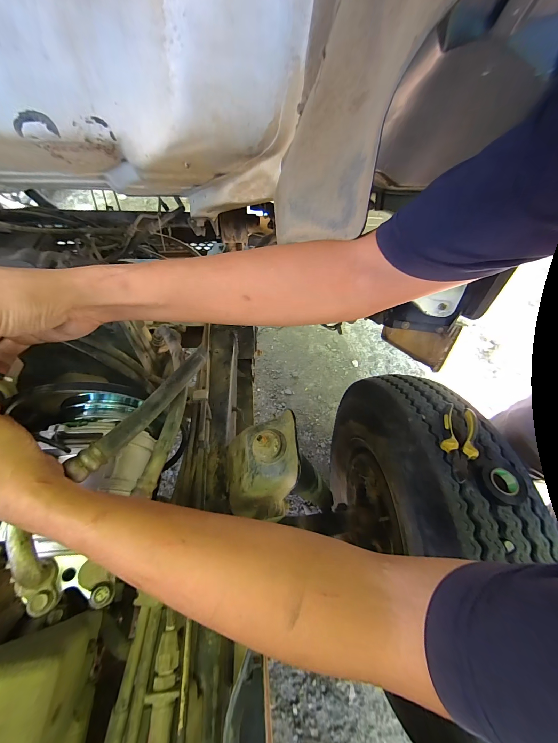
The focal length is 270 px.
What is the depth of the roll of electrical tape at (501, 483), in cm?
41.7
